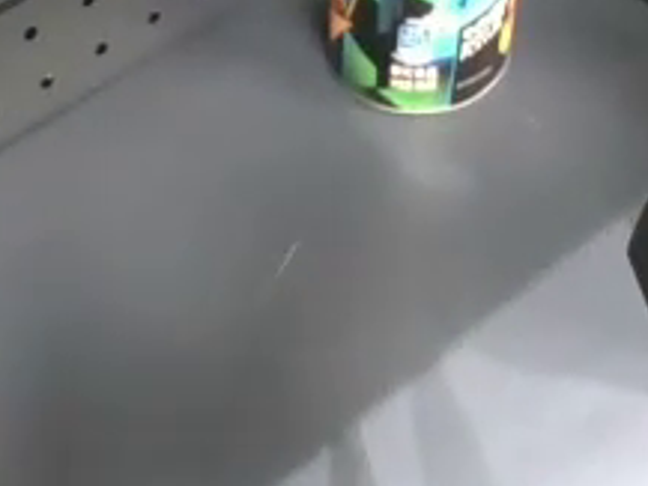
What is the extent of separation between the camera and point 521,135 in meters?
0.368

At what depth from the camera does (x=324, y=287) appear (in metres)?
0.328

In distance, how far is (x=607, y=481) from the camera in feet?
0.964

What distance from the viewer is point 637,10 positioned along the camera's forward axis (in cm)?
41.3

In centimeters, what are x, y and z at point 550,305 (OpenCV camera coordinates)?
(7.0, 2.0, 32.7)

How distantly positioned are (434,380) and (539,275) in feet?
0.174

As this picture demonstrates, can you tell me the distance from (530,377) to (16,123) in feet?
0.658

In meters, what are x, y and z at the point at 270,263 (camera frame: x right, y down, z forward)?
(-0.019, 0.007, 0.332)

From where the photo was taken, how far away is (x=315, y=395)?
306 millimetres

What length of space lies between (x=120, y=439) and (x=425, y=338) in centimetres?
10.1

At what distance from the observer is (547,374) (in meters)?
0.313

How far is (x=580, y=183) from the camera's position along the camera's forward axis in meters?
0.357

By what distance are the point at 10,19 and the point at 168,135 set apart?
0.071 m

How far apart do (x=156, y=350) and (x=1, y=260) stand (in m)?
0.067

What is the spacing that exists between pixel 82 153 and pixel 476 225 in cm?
14.3

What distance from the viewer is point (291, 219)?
0.343m

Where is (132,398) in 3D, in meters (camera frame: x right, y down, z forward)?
(-0.060, 0.049, 0.302)

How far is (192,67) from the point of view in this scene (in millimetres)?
384
